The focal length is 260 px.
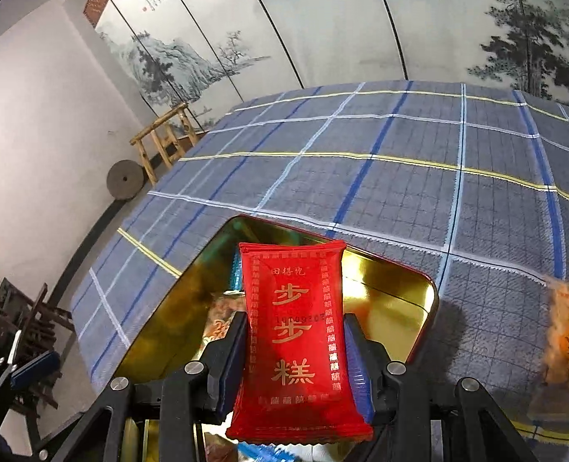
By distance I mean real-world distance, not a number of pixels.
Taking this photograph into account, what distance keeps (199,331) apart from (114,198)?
3.17 metres

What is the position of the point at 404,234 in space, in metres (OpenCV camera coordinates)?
(0.100, 0.001, 0.199)

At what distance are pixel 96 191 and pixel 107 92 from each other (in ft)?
3.92

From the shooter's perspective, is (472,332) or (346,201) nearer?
(472,332)

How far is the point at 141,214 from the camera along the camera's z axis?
0.47 meters

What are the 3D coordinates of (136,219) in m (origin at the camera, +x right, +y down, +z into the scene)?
(-0.300, -0.028, 0.463)

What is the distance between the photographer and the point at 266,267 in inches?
5.27

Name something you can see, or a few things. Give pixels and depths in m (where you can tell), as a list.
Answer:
- tray [431,291]: 0.115 m
- orange packet [565,337]
- red packet [297,324]: 0.113 m

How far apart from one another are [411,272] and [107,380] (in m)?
0.34

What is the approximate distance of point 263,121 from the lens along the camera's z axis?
50.3 centimetres

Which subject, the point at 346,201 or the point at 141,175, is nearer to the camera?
the point at 346,201

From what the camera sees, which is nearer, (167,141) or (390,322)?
(390,322)

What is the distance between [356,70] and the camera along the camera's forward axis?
90.0 cm

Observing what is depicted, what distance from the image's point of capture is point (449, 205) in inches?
7.75

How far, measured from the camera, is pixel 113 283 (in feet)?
1.15

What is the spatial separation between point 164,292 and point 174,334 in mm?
88

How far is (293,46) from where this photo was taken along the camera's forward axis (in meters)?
0.94

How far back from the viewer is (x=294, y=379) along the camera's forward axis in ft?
0.32
